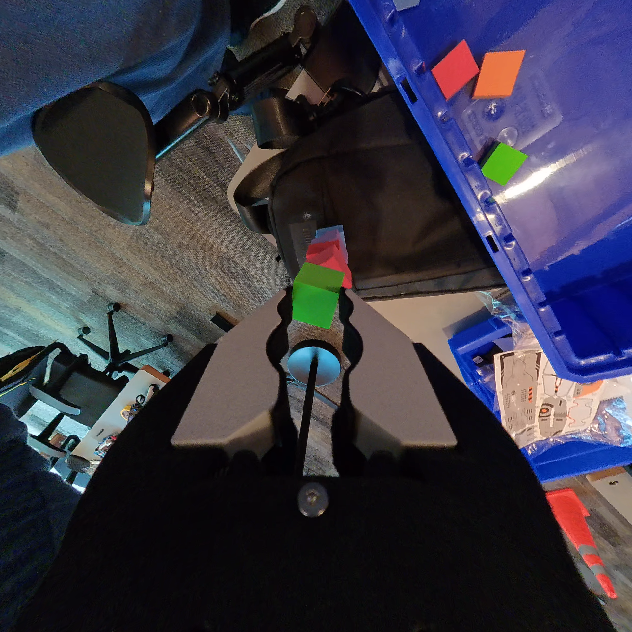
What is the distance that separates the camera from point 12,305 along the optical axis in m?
1.894

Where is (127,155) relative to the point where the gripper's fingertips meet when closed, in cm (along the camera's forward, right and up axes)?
(9.4, -17.6, 13.4)

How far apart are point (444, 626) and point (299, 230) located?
0.262 metres

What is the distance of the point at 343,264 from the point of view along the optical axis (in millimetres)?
192

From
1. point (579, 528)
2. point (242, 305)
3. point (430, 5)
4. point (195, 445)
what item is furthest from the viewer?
point (579, 528)

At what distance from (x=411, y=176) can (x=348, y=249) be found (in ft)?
0.285

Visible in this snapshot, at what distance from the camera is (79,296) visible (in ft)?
5.883

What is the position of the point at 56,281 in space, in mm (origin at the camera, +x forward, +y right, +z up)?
(1747, -1710, 225)

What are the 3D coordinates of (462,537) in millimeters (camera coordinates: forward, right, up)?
(45, 25, -37)

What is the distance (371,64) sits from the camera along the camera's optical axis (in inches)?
10.30

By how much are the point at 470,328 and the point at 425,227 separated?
200 mm

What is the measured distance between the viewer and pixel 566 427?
15.38 inches

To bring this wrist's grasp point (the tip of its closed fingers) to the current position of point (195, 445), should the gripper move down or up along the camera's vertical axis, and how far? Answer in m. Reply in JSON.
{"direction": "down", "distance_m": 0.045}

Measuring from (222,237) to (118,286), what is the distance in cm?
82.9

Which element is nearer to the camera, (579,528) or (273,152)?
(273,152)

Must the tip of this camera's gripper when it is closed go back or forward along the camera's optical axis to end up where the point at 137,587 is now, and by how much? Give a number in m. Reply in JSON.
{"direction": "back", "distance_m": 0.113}

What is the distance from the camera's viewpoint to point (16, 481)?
0.789ft

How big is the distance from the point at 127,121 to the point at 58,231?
1911 mm

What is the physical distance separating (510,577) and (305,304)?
0.120m

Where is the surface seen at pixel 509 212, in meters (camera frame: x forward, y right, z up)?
(0.262, 0.192, 0.102)

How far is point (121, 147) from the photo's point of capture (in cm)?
24.4

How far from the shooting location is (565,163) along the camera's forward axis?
23.1 centimetres

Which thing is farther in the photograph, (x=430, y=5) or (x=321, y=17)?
(x=321, y=17)

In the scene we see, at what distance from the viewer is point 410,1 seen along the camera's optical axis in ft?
0.670

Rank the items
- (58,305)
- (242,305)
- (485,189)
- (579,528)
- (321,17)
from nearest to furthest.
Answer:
(485,189)
(321,17)
(242,305)
(58,305)
(579,528)

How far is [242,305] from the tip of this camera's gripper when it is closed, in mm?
1634

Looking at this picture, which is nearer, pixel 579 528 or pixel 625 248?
pixel 625 248
